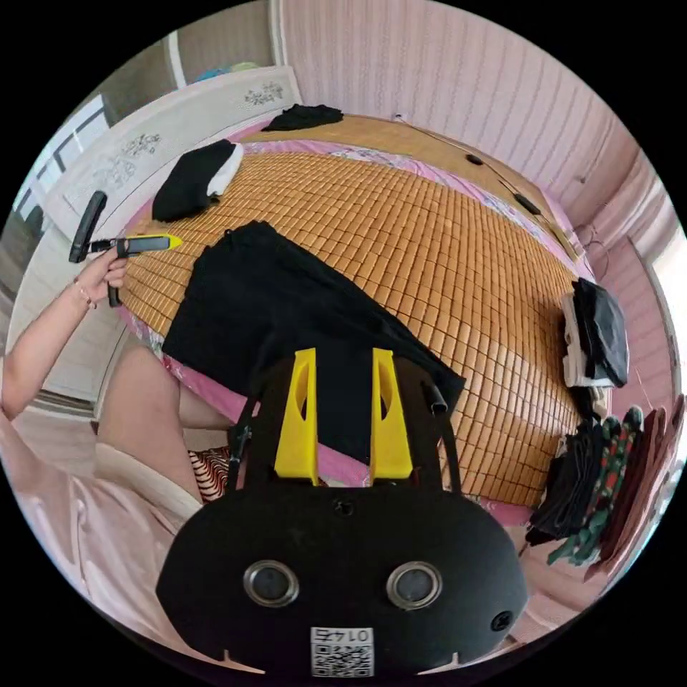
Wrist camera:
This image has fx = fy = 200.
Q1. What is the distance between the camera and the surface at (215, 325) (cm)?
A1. The camera is 32.2 centimeters from the surface at (215, 325).

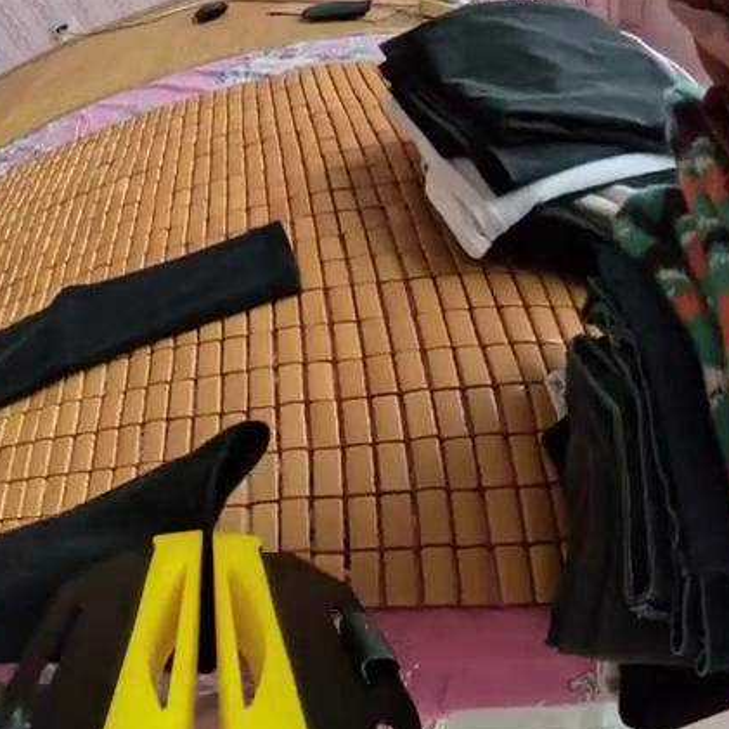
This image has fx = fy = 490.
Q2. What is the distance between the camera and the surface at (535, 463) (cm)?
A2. The camera is 32.2 centimeters from the surface at (535, 463).

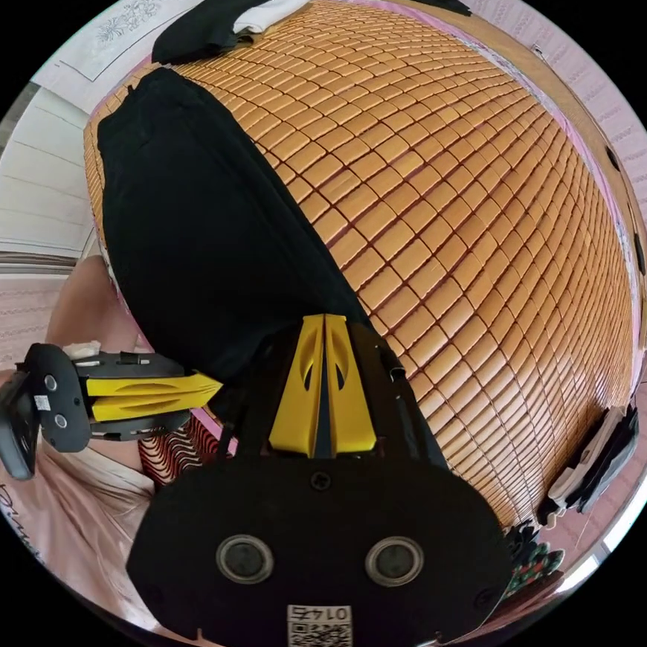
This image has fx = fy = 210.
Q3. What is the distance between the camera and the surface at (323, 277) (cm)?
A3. The camera is 16.8 centimeters from the surface at (323, 277).

